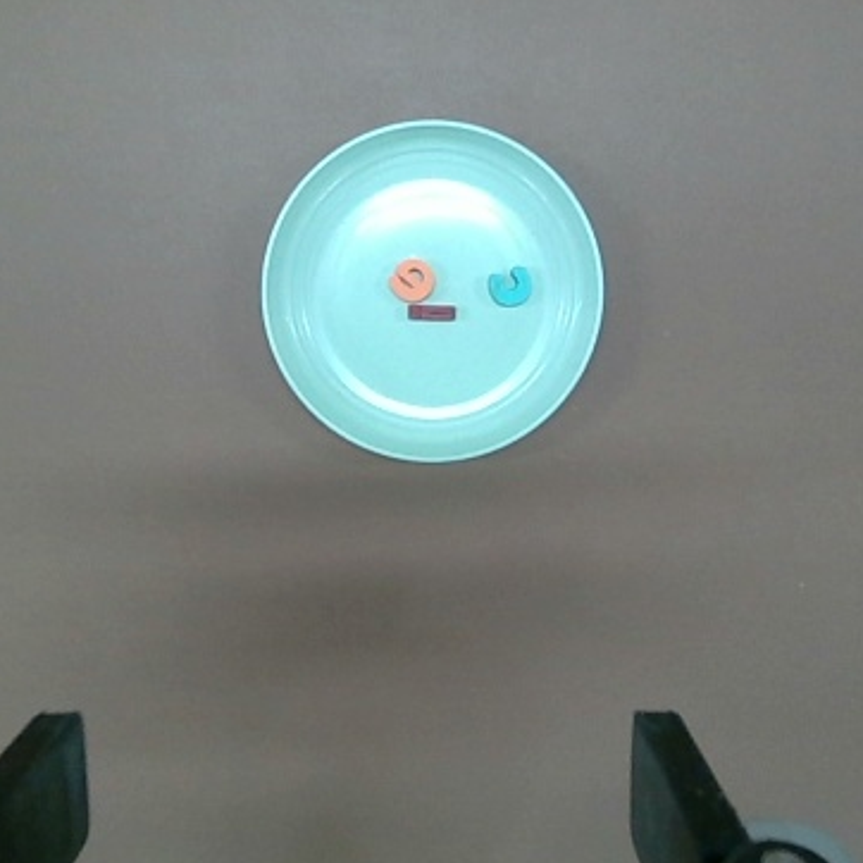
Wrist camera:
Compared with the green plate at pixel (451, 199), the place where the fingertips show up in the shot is lower.
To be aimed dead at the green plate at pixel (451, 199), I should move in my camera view up.
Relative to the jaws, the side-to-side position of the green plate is 3 cm to the right.
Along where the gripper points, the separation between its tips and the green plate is 39 cm.
